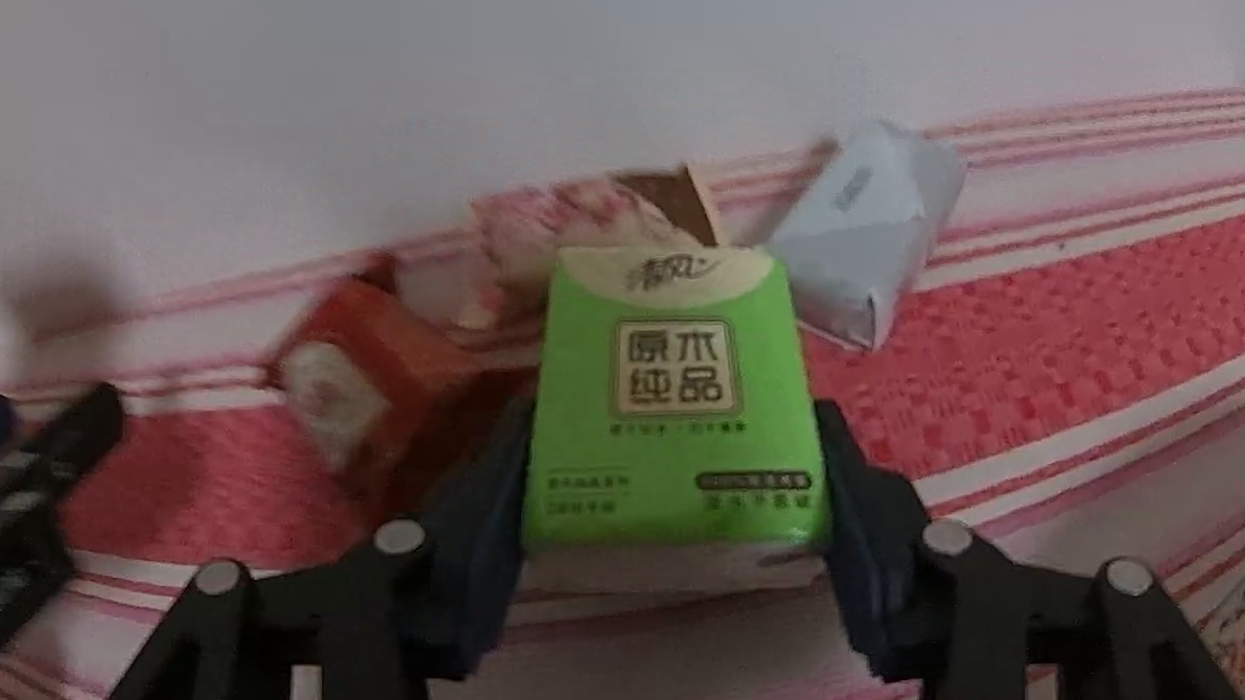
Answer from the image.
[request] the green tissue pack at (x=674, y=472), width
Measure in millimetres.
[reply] That'd be about 45 mm.
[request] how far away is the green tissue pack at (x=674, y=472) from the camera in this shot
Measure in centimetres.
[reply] 9.3 cm.
